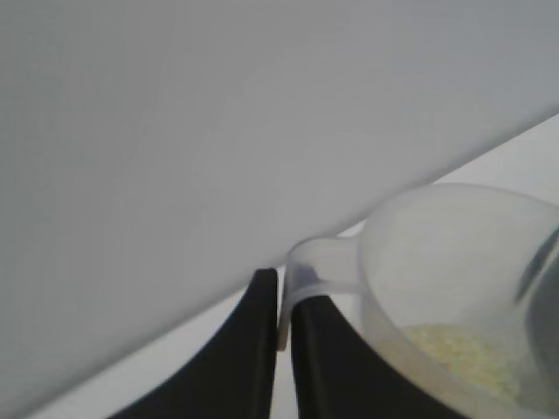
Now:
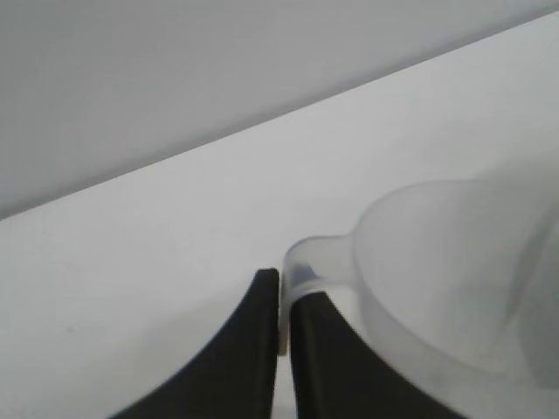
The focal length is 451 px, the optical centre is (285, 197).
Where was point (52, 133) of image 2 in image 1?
[73, 304]
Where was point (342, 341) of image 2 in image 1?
on the gripper
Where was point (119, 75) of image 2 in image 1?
[130, 248]
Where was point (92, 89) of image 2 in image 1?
[107, 263]
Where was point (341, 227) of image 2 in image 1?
hidden
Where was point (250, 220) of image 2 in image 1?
hidden
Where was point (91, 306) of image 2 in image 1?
out of view
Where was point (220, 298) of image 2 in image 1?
out of view
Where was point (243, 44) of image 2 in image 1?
[235, 207]
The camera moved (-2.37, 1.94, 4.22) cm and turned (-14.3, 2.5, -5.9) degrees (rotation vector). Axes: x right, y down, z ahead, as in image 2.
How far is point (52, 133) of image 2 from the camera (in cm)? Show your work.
In image 1: (73, 304)
Lens distortion: small
Corrected for the turn = (73, 304) rotated by (14.3, -2.5, 5.9) degrees = (49, 168)
Shift in y = 168 − 133 = 35 px
Pixels from centre = 168 − 197 = -29 px
Depth = (focal length × move down − pixels from centre × move ahead) ÷ shift = (451 × 1.94 − (-29) × 4.22) ÷ 35 = (874.94 − (-122.38)) ÷ 35 = 997.32 ÷ 35 = 28.5 cm
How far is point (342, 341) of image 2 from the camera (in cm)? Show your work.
In image 1: it moves with the camera, so can't triangulate
Depth ≈ 8.4 cm
